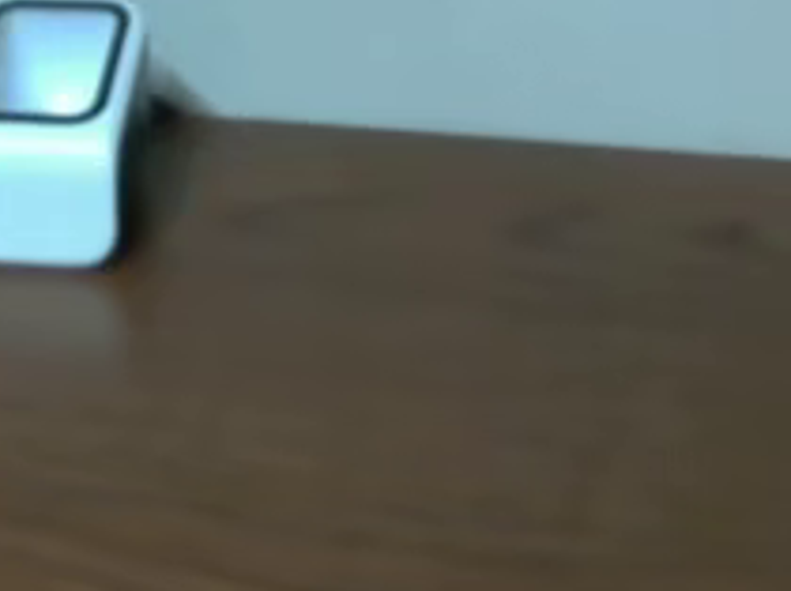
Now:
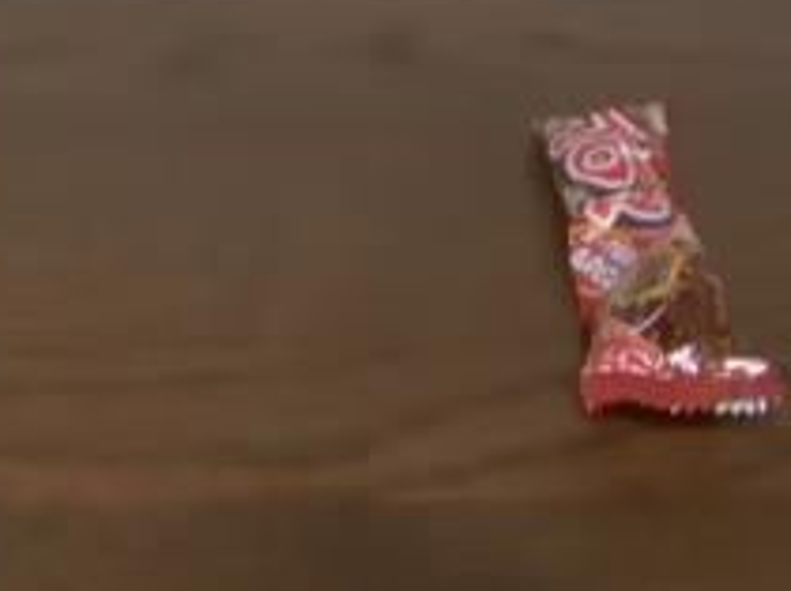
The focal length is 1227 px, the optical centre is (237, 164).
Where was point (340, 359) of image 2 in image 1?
[672, 562]
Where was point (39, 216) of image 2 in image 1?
[390, 371]
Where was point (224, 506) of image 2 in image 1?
out of view
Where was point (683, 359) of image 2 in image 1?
out of view
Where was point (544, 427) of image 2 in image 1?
out of view
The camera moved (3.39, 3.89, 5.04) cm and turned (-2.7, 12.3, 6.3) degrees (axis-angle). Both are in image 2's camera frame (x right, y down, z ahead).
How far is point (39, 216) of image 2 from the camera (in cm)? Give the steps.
Match in image 1: (390, 371)
Lens distortion: small
Without the rotation = (390, 371) rotated by (2.7, -12.3, -6.3) degrees = (144, 308)
Disparity in x = 144 - 39 = 105 px
Pixels from centre = 144 - 237 = -93 px
Depth = (focal length * move right - pixels from centre * move ahead) / disparity = (1227 * 3.39 - (-93) * 5.04) / 105 = (4159.53 - (-468.72)) / 105 = 4628.25 / 105 = 44.1 cm
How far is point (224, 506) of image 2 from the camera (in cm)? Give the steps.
Match in image 1: out of view, so can't triangulate
Estimated depth ~ 31.7 cm
